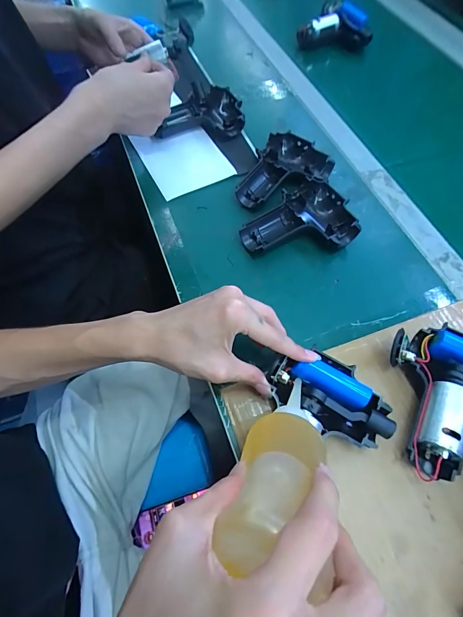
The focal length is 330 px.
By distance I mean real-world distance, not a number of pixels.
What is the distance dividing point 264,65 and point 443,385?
639 millimetres

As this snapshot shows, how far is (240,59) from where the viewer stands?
24.81 inches

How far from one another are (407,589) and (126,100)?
0.555 meters

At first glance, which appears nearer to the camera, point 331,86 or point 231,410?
point 231,410

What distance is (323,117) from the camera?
53.9cm

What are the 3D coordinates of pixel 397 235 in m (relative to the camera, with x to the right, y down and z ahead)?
(0.211, -0.093, 0.415)

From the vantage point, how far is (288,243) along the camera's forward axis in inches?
15.94

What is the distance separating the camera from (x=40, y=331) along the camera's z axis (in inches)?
11.91

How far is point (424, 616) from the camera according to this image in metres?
0.244

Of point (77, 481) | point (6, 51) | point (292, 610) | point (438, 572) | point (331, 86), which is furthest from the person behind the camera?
point (331, 86)

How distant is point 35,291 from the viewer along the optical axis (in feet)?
1.577

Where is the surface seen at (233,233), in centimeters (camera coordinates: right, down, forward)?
(0.3, -9.5, 41.2)

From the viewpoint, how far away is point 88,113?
0.360 metres

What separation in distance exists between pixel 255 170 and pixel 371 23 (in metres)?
0.465

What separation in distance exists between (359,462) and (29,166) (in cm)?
43.6

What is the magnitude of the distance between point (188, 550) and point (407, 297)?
34.2 centimetres

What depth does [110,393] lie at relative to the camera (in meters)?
0.436

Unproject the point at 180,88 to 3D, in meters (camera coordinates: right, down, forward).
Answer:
(-0.081, -0.351, 0.523)

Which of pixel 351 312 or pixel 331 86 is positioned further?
pixel 331 86

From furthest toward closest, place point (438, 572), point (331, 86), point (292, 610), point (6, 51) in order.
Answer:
point (331, 86), point (6, 51), point (438, 572), point (292, 610)

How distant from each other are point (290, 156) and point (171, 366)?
36.7cm

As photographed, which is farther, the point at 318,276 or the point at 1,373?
the point at 318,276

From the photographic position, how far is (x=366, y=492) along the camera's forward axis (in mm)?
283
